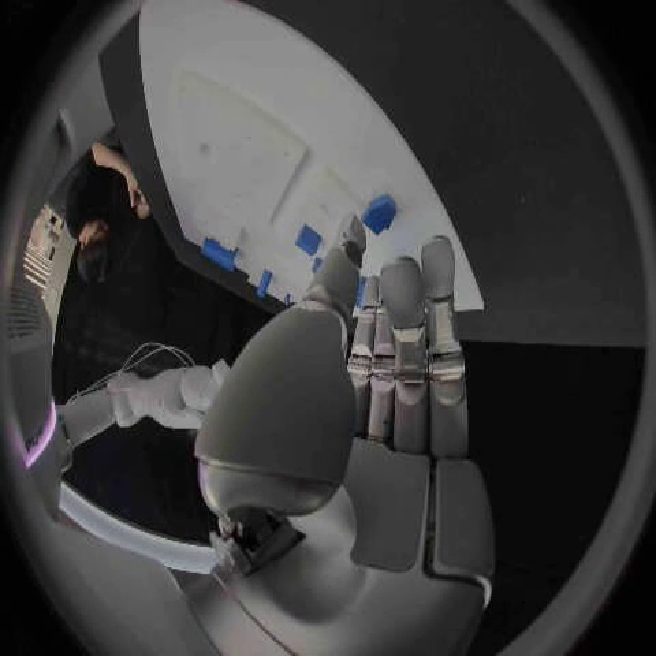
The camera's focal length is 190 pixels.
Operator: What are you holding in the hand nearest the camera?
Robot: Nothing that can be seen
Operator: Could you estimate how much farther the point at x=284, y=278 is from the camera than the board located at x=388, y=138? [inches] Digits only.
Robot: 9.3
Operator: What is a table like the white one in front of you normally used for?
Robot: It is normally used for putting things on while working or handling them.
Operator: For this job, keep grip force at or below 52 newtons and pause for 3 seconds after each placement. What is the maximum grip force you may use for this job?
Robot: 52 newtons
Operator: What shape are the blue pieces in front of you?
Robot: They are roughly rectangular blocks.
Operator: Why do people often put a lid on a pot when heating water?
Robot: A lid keeps heat in, so the water boils sooner.
